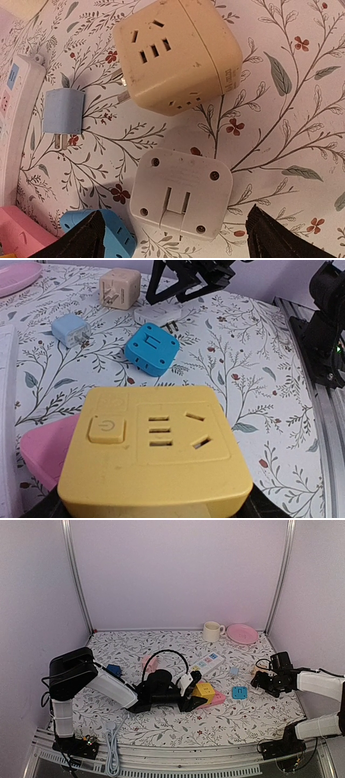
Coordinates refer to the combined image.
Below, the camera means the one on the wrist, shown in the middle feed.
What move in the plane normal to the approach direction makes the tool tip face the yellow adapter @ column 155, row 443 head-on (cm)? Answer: Right 0.0cm and up 3.2cm
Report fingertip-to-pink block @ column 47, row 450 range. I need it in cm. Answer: ~7.1cm
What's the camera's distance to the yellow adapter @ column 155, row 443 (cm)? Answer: ~7.1cm
